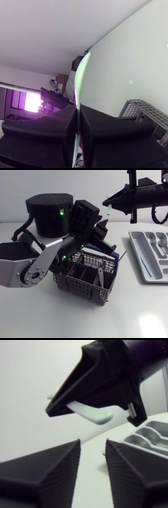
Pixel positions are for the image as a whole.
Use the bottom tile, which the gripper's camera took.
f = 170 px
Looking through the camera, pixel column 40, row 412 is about 67.5 centimeters away.
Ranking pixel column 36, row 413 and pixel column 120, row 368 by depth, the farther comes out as pixel column 36, row 413.
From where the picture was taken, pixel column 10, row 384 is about 58.8 centimeters away.
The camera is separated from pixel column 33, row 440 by 67.4 centimeters.
